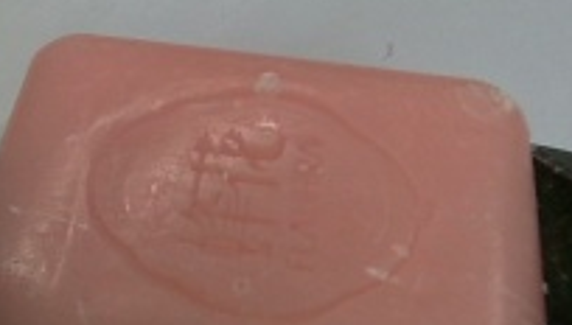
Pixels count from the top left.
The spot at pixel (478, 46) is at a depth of 13.2 cm.
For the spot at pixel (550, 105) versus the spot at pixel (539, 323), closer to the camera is the spot at pixel (539, 323).
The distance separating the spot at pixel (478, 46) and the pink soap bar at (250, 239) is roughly 7.9 cm.
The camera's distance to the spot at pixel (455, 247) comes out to 7.7 cm.
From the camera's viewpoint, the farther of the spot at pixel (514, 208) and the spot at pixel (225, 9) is the spot at pixel (225, 9).
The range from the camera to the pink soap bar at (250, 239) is 7.5 cm.
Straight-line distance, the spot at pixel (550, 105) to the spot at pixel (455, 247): 6.3 cm.
